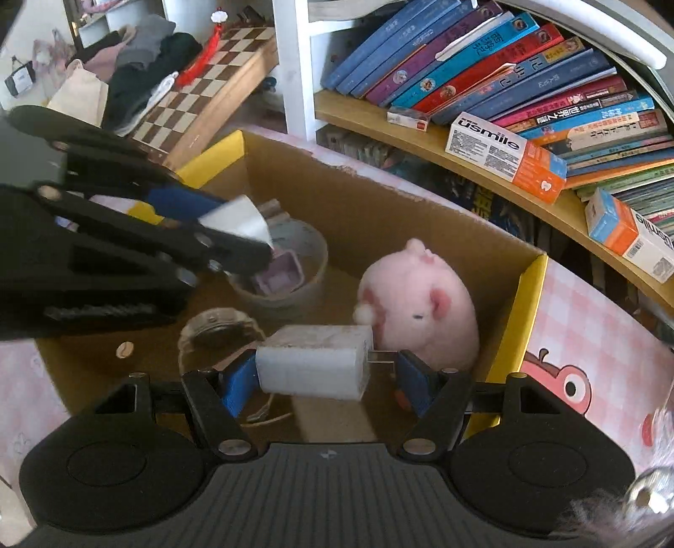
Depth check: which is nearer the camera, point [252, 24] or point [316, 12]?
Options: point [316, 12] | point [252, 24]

point [316, 12]

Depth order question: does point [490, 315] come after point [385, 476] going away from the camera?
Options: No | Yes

Yes

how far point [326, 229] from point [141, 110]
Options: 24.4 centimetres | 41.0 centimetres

41.0 centimetres

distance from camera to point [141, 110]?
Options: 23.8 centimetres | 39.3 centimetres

39.3 centimetres

